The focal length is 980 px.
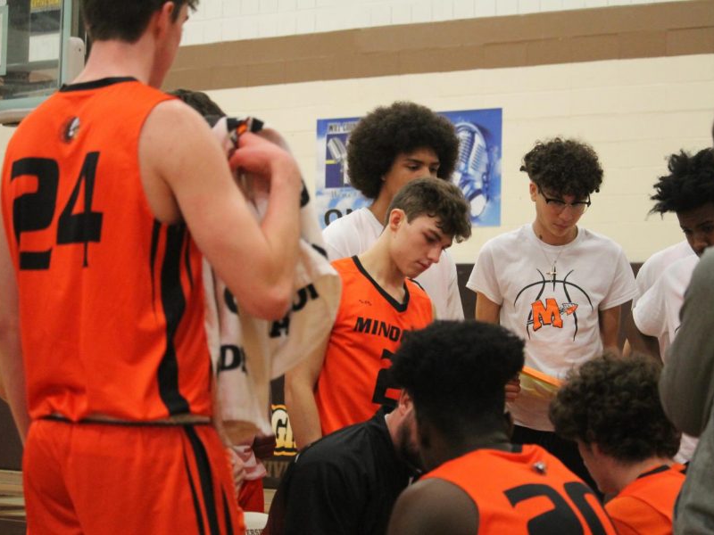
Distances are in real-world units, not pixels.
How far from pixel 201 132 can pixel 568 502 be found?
102cm

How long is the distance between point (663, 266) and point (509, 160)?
10.4 ft

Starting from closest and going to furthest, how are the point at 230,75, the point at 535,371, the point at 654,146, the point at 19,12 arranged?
the point at 535,371 → the point at 19,12 → the point at 654,146 → the point at 230,75

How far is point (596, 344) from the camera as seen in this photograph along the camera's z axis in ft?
14.1

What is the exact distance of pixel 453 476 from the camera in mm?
1925

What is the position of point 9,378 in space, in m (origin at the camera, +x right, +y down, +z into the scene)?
(-0.71, 0.23, 2.00)

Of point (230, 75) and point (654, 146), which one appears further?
point (230, 75)

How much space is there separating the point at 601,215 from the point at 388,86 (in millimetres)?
2051

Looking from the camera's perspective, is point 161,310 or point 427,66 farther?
point 427,66

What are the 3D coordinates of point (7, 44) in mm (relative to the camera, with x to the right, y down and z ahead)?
(-2096, -1341, 5892)

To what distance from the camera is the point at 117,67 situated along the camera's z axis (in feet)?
6.20

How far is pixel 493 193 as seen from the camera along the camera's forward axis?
766 centimetres

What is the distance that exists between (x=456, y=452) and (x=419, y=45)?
6.26 meters

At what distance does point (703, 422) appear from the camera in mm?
1907

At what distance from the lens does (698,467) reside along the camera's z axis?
1.89 metres

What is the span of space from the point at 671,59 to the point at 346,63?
8.50 ft

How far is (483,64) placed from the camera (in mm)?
7736

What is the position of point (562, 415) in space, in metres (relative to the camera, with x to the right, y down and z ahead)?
(0.59, 0.42, 2.78)

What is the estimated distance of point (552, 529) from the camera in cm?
188

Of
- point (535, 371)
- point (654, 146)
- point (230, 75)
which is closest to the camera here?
point (535, 371)

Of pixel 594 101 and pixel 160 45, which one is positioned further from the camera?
pixel 594 101

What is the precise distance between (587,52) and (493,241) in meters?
3.50

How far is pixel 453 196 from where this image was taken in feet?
11.3
